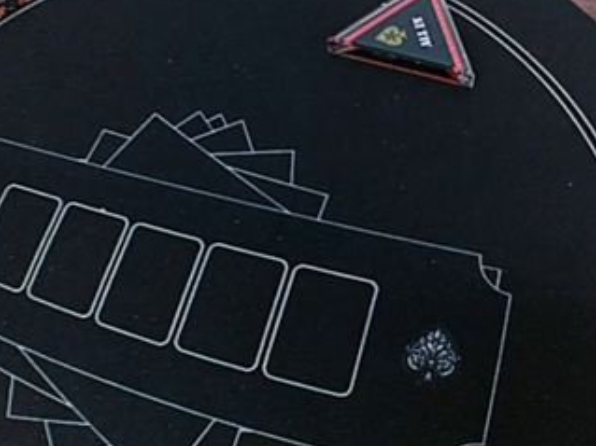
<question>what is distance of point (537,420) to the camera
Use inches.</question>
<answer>8.2</answer>
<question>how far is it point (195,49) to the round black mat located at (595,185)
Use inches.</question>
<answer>7.7</answer>
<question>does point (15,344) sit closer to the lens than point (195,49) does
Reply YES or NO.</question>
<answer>YES</answer>
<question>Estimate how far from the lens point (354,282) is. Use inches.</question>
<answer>9.4</answer>
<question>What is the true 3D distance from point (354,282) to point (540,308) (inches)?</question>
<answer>2.8</answer>
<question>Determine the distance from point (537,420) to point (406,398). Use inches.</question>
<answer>1.9</answer>
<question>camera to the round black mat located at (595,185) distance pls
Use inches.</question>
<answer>9.6</answer>
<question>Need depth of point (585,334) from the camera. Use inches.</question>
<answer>8.6</answer>
